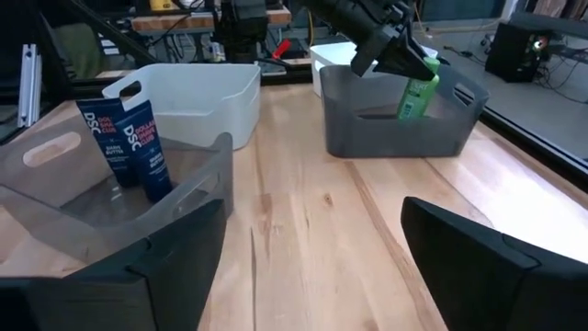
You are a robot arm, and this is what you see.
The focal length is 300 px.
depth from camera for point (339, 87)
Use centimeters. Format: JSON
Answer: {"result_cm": 45.9}
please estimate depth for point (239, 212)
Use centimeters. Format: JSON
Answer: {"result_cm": 31.1}
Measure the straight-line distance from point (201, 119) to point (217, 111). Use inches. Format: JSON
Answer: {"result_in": 1.0}
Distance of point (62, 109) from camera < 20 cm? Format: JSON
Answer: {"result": false}
